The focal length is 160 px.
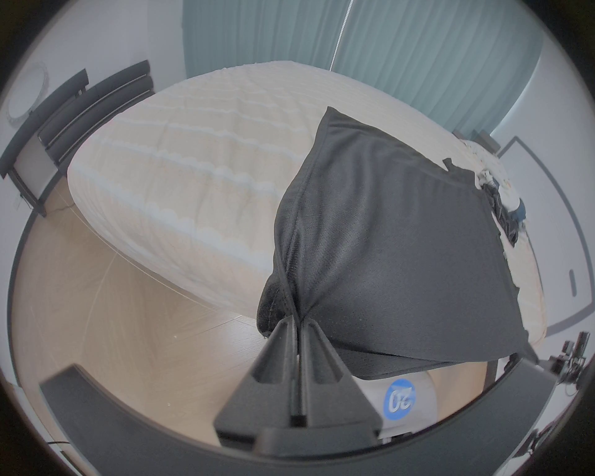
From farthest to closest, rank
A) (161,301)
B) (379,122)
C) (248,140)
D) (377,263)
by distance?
(161,301) → (379,122) → (248,140) → (377,263)

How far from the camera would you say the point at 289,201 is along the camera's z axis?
0.516ft

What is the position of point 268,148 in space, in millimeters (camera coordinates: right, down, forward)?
(-41, -126, 209)

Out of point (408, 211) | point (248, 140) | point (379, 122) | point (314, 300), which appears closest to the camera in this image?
point (314, 300)

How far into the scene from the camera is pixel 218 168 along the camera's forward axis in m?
0.18

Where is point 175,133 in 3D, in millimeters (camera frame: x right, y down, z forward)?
(-203, -174, 198)

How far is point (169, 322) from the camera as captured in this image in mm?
418

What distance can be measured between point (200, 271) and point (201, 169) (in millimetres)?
122

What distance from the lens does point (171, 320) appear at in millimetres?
422

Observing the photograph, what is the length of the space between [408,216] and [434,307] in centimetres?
11.3

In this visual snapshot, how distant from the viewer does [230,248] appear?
0.14 m

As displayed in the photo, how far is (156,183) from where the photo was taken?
14.9 centimetres

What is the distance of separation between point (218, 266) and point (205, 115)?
11.52 inches

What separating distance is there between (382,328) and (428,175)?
0.902 ft

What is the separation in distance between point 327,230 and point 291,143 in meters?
0.16

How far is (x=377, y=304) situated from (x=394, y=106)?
95.0cm

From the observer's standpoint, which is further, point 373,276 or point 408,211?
point 408,211

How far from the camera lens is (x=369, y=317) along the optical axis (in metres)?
0.13

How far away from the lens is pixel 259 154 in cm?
20.1

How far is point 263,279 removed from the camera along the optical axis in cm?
14.4

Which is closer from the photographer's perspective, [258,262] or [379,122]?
[258,262]

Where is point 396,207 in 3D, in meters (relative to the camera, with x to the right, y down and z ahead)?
(0.123, -0.038, 0.179)

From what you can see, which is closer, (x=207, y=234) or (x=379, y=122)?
(x=207, y=234)
